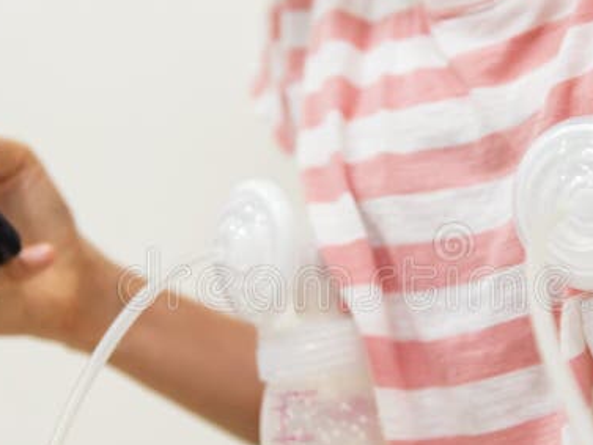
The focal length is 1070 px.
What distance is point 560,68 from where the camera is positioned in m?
0.50

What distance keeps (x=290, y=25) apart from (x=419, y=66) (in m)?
0.14

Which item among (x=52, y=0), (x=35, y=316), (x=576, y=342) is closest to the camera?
(x=576, y=342)

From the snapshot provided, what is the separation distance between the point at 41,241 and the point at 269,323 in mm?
188

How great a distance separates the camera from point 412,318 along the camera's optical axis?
21.4 inches

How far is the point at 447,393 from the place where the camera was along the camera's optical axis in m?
0.53

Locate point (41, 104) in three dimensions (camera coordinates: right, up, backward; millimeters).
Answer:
(-200, 92, -857)

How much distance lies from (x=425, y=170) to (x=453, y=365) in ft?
0.34

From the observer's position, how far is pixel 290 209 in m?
0.53

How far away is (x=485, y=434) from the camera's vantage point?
0.52 metres

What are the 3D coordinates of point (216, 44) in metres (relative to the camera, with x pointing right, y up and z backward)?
(-0.07, 0.15, -0.88)

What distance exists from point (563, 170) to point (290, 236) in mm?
164

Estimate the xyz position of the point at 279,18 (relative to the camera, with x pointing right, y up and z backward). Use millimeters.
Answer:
(-11, 134, -710)

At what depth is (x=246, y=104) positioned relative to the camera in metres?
0.89

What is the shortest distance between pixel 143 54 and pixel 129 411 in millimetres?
290

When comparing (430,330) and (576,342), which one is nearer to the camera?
(576,342)

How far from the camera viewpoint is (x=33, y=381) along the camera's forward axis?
85 cm

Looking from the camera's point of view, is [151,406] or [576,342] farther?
[151,406]

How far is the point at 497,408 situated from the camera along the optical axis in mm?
519

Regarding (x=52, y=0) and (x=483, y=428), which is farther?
(x=52, y=0)

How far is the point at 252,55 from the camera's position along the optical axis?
892 millimetres

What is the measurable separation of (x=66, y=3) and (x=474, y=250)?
1.51 feet

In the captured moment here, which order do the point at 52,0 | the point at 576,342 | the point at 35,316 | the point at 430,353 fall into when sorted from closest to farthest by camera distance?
the point at 576,342, the point at 430,353, the point at 35,316, the point at 52,0
